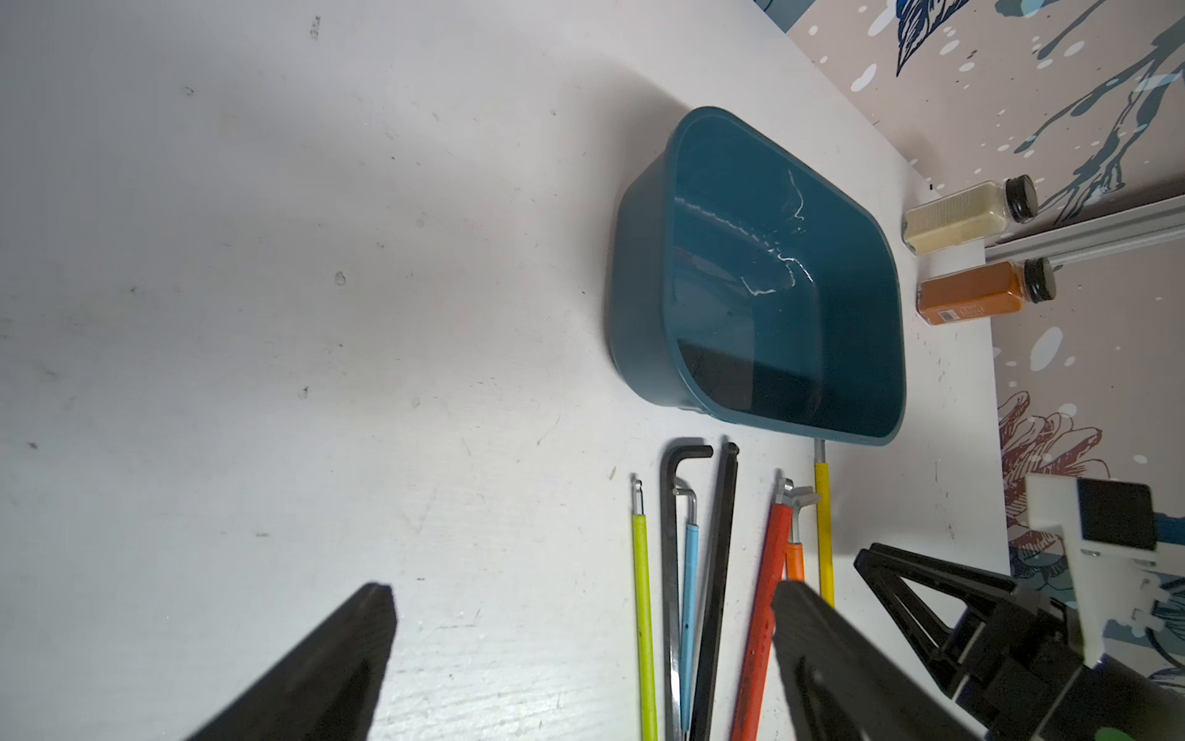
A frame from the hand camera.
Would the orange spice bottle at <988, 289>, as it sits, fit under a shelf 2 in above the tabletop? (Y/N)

N

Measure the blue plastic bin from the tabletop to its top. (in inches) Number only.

2.5

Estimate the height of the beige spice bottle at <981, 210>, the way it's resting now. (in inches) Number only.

4.1

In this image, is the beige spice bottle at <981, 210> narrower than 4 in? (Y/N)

Y

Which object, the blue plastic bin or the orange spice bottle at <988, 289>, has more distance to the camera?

orange spice bottle

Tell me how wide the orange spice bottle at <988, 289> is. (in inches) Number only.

2.1

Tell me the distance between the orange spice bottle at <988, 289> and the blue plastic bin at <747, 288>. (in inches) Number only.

13.0

